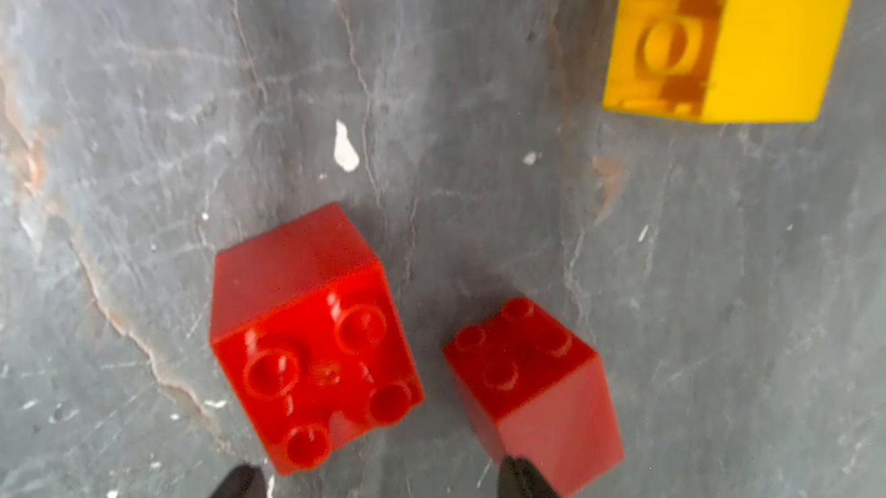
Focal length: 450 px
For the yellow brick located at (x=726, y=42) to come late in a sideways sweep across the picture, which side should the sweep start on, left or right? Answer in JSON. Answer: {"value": "left"}
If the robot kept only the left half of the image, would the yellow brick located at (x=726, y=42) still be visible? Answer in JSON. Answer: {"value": "no"}
